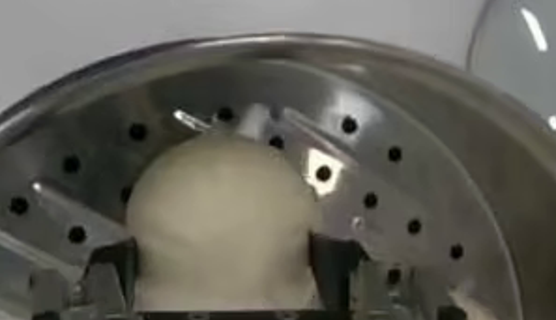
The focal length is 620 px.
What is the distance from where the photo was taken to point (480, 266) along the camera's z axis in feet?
0.97

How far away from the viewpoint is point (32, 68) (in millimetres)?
355

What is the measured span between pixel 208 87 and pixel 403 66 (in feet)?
0.27

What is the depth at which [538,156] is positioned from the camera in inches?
8.67

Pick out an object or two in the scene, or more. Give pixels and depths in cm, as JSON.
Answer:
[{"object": "baozi", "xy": [223, 208], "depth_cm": 22.9}]

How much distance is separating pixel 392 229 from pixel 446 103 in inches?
2.42

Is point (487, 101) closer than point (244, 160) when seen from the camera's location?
Yes

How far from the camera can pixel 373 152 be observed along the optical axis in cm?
27.0

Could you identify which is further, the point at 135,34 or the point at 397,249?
the point at 135,34

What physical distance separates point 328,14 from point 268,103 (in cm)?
18.3

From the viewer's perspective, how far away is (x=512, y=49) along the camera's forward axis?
458 millimetres

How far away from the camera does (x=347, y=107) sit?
0.26m

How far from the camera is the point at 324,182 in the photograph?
265 mm

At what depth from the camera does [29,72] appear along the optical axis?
35.5 cm

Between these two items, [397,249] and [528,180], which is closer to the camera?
[528,180]

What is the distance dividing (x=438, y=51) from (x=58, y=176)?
304mm

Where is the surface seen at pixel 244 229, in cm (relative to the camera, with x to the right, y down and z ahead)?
(-1.3, 2.5, 23.1)

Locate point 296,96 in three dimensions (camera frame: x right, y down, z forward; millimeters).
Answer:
(7, -26, 254)
